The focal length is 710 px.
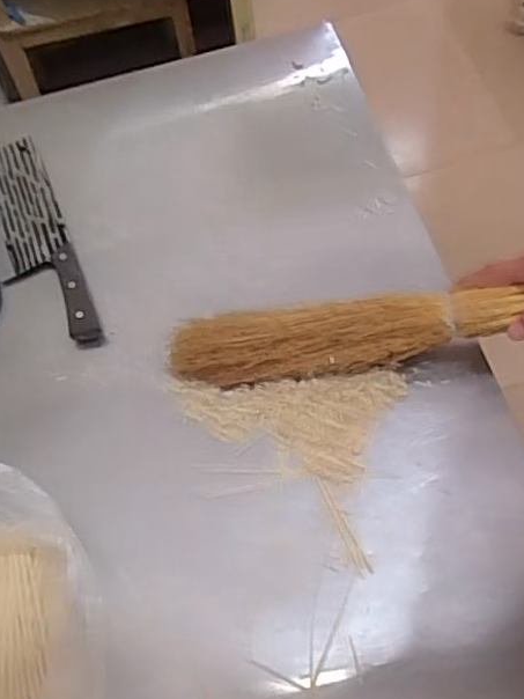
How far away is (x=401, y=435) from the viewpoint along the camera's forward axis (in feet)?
2.245

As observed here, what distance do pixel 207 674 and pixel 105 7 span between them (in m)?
1.351

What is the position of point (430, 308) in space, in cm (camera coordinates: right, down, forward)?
(15.7, -3.8, 66.0)

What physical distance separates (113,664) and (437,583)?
0.290 m

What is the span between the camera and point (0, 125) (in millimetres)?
912

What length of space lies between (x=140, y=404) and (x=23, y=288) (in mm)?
202

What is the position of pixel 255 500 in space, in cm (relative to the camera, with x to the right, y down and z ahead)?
(-0.7, 14.2, 66.8)

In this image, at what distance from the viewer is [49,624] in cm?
57.6

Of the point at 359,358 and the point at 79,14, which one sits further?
the point at 79,14

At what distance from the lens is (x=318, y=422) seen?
692 millimetres

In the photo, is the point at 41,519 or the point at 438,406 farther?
the point at 438,406

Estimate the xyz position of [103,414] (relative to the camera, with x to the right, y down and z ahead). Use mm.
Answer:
(-162, 67, 725)

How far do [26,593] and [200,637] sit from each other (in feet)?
0.507

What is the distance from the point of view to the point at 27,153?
0.867m

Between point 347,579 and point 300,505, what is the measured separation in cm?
7.8

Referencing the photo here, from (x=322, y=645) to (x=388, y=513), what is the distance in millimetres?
129

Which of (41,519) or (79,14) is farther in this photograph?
(79,14)

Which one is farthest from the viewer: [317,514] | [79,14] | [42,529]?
[79,14]

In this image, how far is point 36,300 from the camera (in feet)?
2.586

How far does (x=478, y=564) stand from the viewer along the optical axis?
0.634 metres

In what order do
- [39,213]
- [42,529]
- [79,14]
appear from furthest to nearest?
[79,14] > [39,213] > [42,529]

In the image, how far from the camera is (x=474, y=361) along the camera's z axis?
730mm

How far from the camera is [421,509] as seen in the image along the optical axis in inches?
25.81
